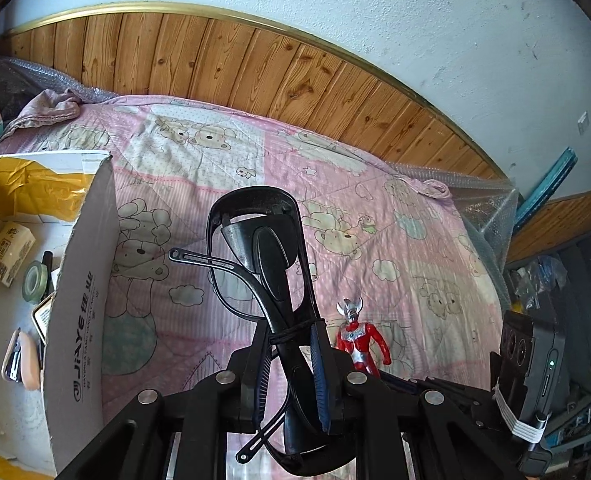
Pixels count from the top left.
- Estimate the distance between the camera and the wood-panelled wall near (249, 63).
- 418 millimeters.
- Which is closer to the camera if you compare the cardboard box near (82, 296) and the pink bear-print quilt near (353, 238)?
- The cardboard box.
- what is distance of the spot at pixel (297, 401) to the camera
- 93 millimeters.
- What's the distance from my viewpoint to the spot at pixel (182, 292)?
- 262 millimeters.
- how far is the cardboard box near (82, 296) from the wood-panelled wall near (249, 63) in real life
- 486 millimeters.
